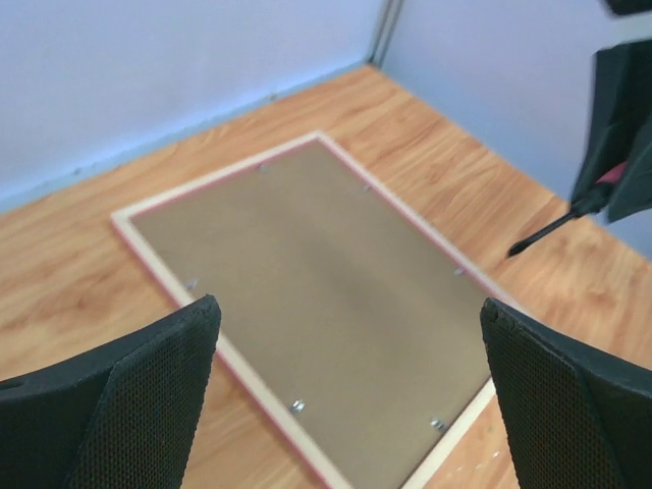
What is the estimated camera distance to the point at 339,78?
0.833 meters

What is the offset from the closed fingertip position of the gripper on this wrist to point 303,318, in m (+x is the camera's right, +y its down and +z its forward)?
(-0.032, 0.062, 0.341)

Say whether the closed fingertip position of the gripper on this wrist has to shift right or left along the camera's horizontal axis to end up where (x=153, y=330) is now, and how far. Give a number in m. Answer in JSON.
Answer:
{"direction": "left", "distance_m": 0.050}

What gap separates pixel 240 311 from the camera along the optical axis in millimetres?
479

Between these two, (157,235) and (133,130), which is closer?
(157,235)

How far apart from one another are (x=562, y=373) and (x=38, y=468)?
0.311ft

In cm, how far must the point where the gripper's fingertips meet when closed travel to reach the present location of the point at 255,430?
31.8

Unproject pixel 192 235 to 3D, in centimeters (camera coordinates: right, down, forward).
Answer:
(-15.7, -1.0, 52.7)

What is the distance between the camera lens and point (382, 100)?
81.9cm

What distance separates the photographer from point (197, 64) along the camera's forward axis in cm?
60.5

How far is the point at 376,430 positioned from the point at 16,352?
1.134 ft

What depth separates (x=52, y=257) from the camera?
0.483 meters

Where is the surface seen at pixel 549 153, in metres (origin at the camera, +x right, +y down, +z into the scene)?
(0.413, -0.168, 0.789)

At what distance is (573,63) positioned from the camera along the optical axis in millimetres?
694

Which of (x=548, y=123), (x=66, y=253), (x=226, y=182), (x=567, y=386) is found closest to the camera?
(x=567, y=386)

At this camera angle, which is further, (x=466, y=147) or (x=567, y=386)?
(x=466, y=147)

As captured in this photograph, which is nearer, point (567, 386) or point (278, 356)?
point (567, 386)

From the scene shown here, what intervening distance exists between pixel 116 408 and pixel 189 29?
1.885 feet

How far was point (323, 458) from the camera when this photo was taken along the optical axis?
0.405 metres

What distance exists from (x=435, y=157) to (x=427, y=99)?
0.724 ft

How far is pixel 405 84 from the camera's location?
92.0 centimetres

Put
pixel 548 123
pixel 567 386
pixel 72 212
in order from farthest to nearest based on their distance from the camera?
1. pixel 548 123
2. pixel 72 212
3. pixel 567 386

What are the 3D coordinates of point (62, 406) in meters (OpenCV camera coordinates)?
(-0.043, 0.026, 0.073)

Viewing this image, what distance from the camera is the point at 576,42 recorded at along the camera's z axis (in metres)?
0.677

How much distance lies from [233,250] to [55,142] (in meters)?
0.240

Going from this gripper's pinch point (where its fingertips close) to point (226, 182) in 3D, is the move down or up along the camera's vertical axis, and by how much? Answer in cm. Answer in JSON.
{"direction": "up", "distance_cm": 10.2}

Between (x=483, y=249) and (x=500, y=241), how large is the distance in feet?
0.125
